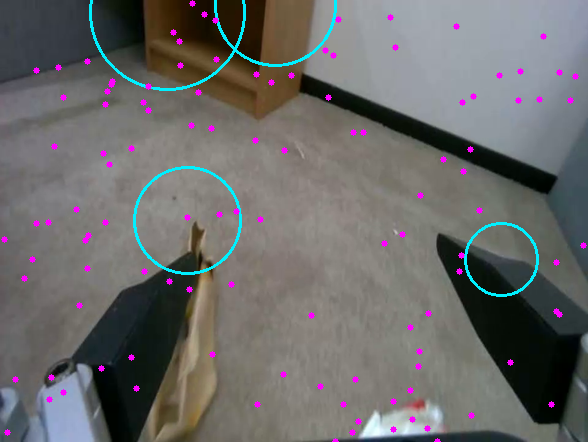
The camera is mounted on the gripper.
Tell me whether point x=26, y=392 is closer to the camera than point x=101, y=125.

yes

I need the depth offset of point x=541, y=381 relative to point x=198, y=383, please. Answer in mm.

-212 millimeters

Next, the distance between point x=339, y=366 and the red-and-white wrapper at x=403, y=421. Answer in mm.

85 millimeters

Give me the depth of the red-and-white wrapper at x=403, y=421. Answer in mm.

306 millimeters

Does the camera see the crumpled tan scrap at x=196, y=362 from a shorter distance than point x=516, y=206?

yes

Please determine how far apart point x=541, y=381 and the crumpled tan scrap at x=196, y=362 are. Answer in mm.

277 millimeters

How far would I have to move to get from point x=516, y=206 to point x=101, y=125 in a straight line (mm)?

1025 millimeters

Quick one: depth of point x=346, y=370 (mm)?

362 millimeters

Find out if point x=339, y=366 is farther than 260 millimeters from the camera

yes

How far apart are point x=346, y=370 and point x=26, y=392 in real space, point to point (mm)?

320 millimeters

